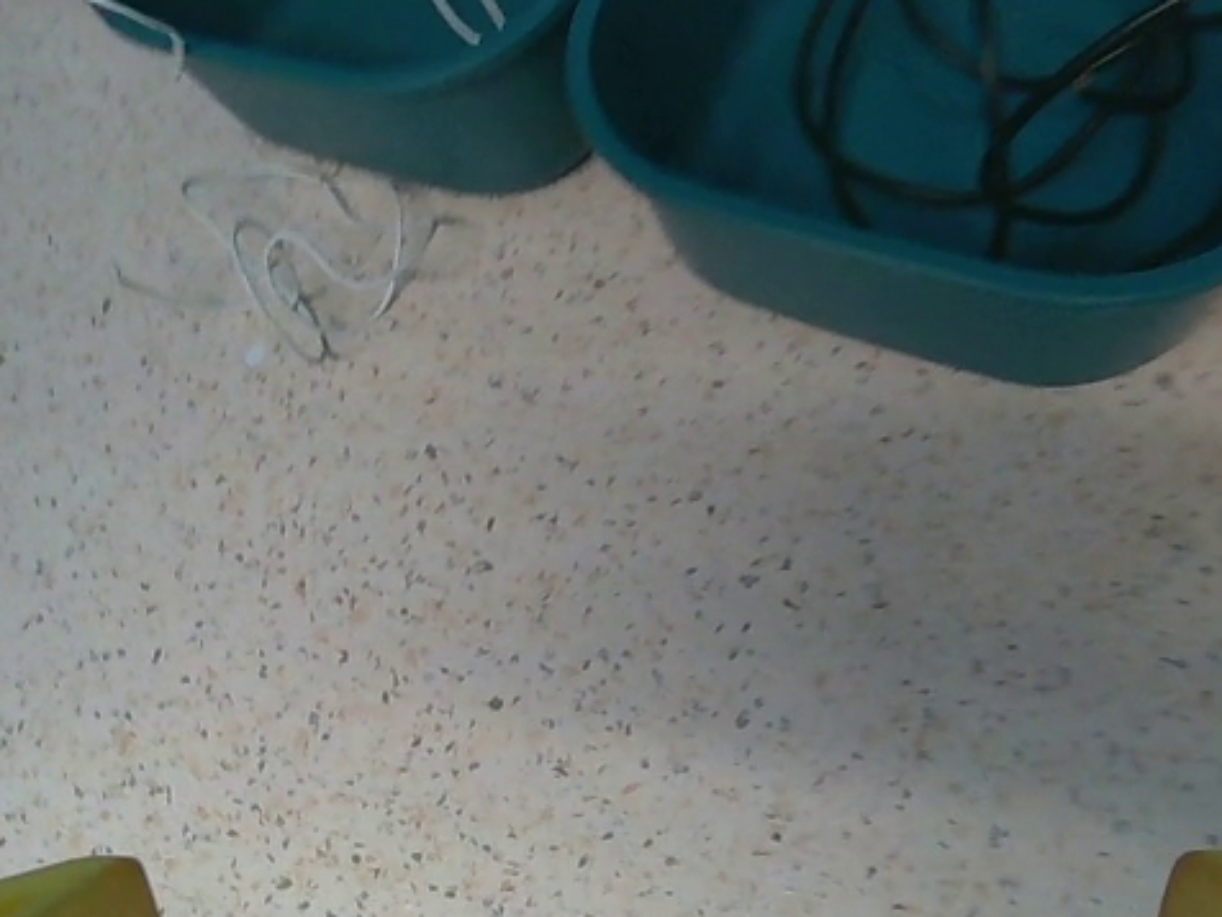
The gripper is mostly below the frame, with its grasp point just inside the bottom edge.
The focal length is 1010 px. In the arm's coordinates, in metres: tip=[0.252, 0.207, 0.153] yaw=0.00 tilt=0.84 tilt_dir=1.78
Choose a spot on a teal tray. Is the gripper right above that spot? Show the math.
Teal tray: pixel (304, 14)
Spot straight below the gripper: (799, 908)
Gap right in the picture ≈ -0.149 m
Gap up in the picture ≈ 0.284 m
Picture right, in the arm's axes = (cos(yaw), sin(yaw)) = (cos(0.00), sin(0.00)) = (1.000, 0.000)
Picture up, in the arm's axes = (-sin(yaw), cos(yaw)) = (0.000, 1.000)
Move = gap right × picture right + gap up × picture up = -0.149 × (1.000, 0.000) + 0.284 × (0.000, 1.000) = (-0.149, 0.284) m
Goal = tip + move = (0.252, 0.207) + (-0.149, 0.284) = (0.103, 0.491) m
Length of the move = √((-0.149)² + 0.284²) = 0.321 m
Lined up (within 0.02 m)? 0.321 ≥ 0.02, so no
